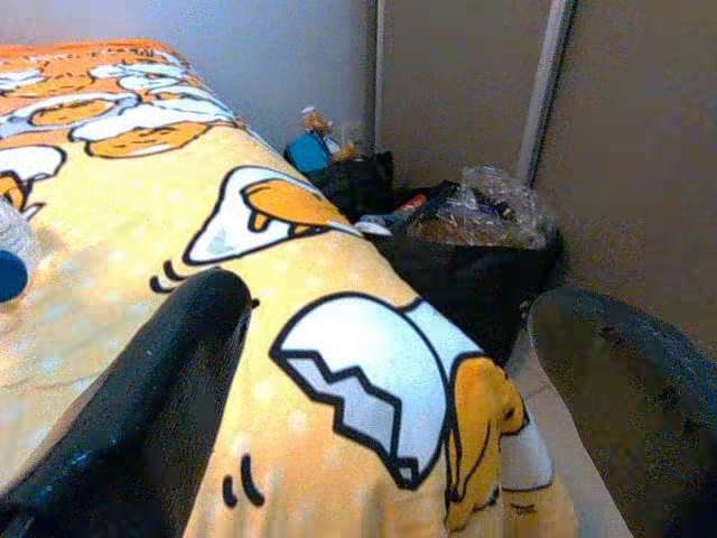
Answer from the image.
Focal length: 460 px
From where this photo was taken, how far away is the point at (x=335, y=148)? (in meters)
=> 1.293m.
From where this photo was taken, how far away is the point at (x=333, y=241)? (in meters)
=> 0.353m.
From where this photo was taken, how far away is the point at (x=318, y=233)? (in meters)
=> 0.358m.
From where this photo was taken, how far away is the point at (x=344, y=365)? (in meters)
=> 0.258m.
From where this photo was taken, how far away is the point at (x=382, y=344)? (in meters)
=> 0.274m.
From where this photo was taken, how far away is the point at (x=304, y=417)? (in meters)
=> 0.237m.
